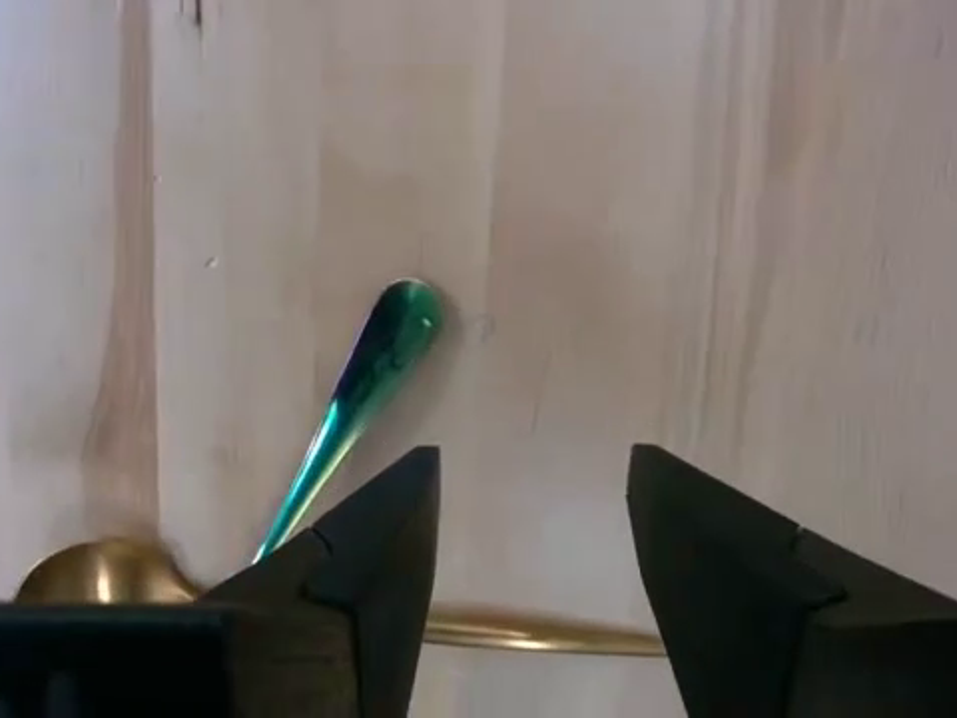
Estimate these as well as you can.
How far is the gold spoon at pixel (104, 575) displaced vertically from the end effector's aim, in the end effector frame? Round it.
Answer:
Down 0.06 meters
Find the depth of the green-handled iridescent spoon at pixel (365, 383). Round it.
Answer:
0.16 meters
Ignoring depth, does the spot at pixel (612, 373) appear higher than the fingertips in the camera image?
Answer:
Yes
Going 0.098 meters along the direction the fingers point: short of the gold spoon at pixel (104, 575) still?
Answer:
No
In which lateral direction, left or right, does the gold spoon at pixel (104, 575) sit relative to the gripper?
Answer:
Left
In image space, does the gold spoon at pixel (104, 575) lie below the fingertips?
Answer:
Yes
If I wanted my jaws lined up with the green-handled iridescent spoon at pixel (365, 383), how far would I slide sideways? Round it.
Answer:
Left 0.04 meters
